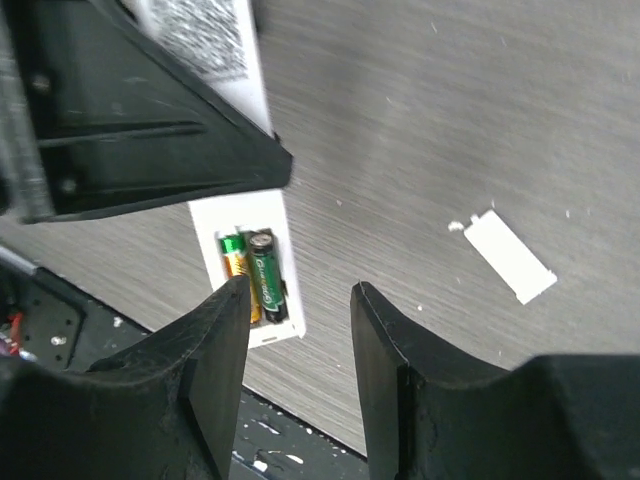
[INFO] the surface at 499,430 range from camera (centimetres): 4
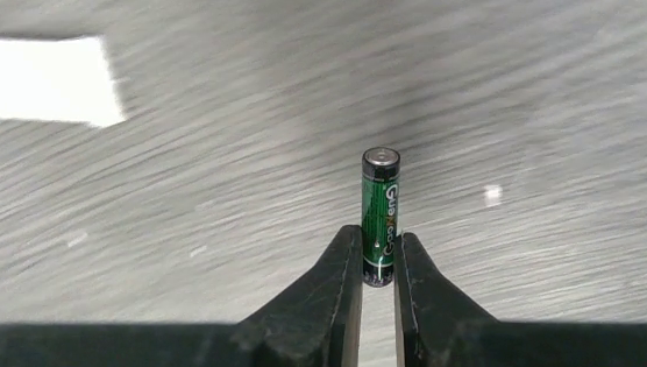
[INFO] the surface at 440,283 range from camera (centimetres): 10
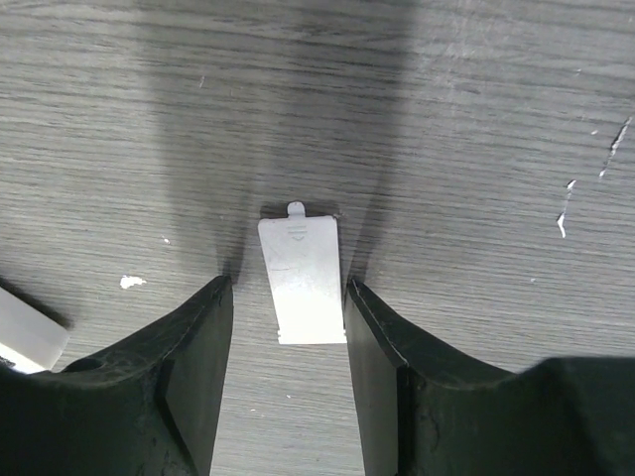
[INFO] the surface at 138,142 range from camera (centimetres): 12
